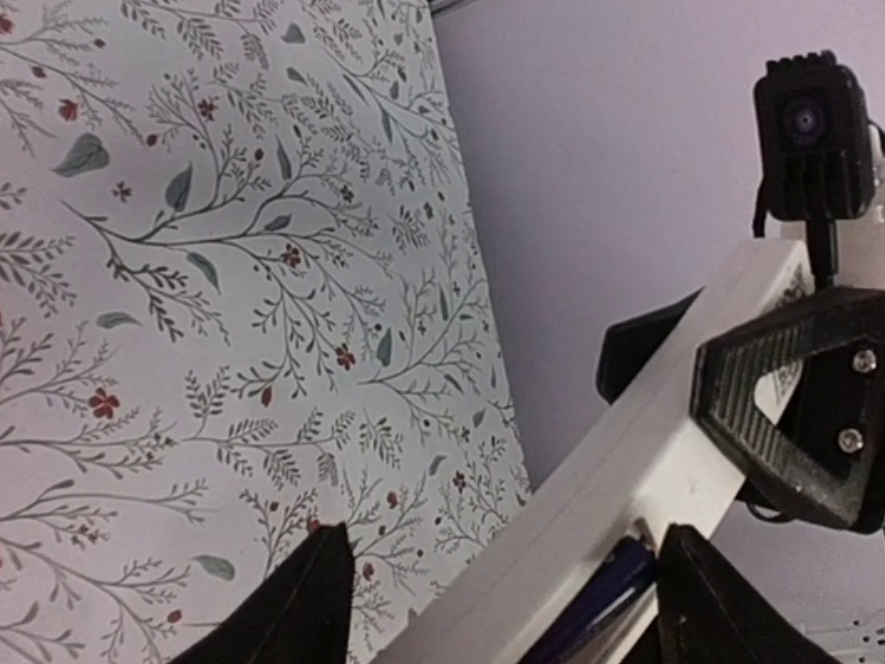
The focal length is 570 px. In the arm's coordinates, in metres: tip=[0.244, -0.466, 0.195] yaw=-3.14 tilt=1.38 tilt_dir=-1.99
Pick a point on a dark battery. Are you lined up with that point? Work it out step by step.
Dark battery: at (595, 607)
Spot straight below the gripper: (505, 560)
Error right in the picture ≈ 0.004 m
Error up in the picture ≈ -0.009 m
Picture right, in the arm's axes = (cos(yaw), sin(yaw)) = (cos(-3.14), sin(-3.14)) = (-1.000, -0.002)
Picture up, in the arm's axes = (-sin(yaw), cos(yaw)) = (0.002, -1.000)
Move = error right × picture right + error up × picture up = 0.004 × (-1.000, -0.002) + (-0.009) × (0.002, -1.000) = (-0.004, 0.009) m
Target = tip + move = (0.244, -0.466) + (-0.004, 0.009) = (0.240, -0.457) m
Distance to move = √((-0.004)² + 0.009²) = 0.010 m
Lined up (within 0.02 m)? 0.010 < 0.02, so yes
